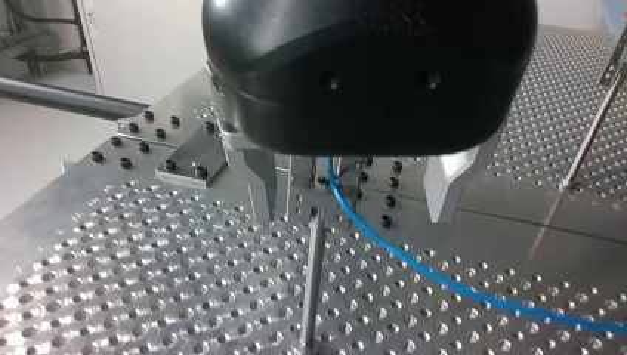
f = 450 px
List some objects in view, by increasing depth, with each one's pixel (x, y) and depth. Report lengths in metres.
1. metal rod: [317, 243], 0.223 m
2. black bolt: [385, 221], 0.372 m
3. black bolt: [201, 172], 0.401 m
4. metal rod: [592, 129], 0.414 m
5. black pipe: [67, 99], 0.580 m

